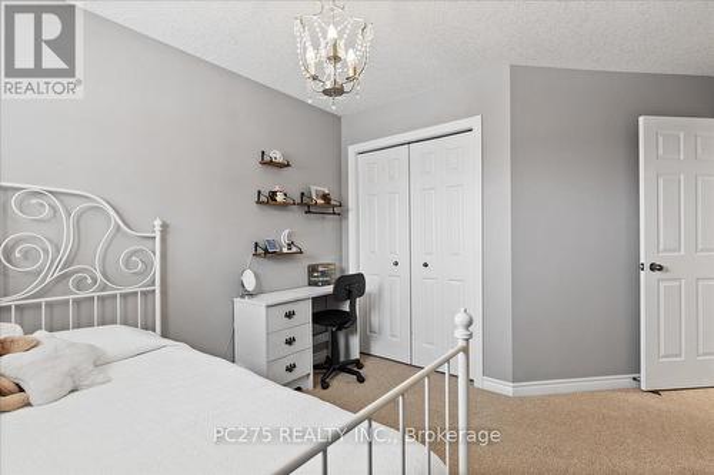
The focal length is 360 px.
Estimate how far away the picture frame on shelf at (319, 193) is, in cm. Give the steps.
Edge pixels: (310, 194), (331, 194)
Real size ≈ 19.9 cm
Size in pixels = 331 - 310 = 21 px
Distance = focal length · real size / size in pixels = 360 · 19.9 / 21 = 341.1 cm
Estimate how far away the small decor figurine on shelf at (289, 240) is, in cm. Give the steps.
Edge pixels: (288, 228), (288, 253)
Real size ≈ 21.2 cm
Size in pixels = 253 - 228 = 25 px
Distance = focal length · real size / size in pixels = 360 · 21.2 / 25 = 305.3 cm
